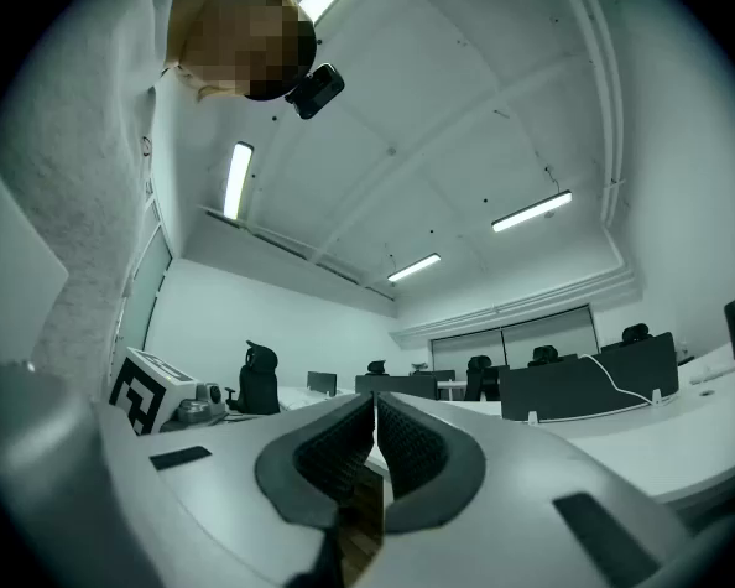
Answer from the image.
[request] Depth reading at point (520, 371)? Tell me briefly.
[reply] The depth of point (520, 371) is 63 centimeters.
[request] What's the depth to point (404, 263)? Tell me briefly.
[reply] Point (404, 263) has a depth from the camera of 393 centimeters.
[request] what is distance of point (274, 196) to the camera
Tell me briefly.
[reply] The camera is separated from point (274, 196) by 260 centimeters.
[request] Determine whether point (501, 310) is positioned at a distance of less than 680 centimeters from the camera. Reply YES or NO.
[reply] YES
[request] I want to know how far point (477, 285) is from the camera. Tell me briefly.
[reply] In camera coordinates, point (477, 285) has a depth of 336 centimeters.
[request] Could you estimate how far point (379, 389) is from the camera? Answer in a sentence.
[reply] The distance from the camera to point (379, 389) comes out to 125 centimeters.
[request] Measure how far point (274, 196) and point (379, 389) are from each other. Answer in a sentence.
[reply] The segment joining point (274, 196) and point (379, 389) has a length of 303 centimeters.
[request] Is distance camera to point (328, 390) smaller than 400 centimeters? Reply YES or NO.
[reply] YES
